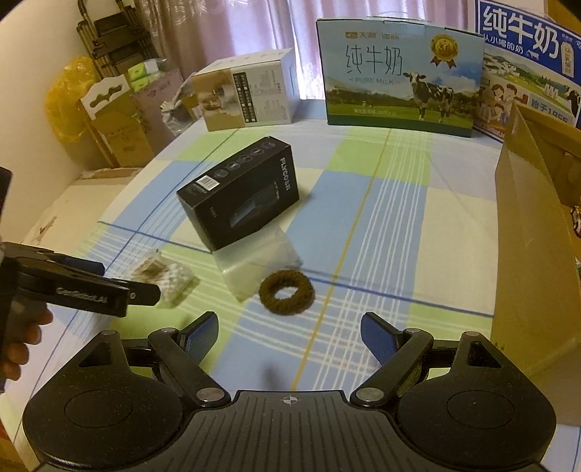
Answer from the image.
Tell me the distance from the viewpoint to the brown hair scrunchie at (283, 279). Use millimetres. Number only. 255
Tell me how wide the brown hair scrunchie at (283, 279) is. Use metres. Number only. 0.050
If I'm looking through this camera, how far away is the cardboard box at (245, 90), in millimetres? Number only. 435
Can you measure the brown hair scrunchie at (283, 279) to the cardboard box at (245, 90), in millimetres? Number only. 377
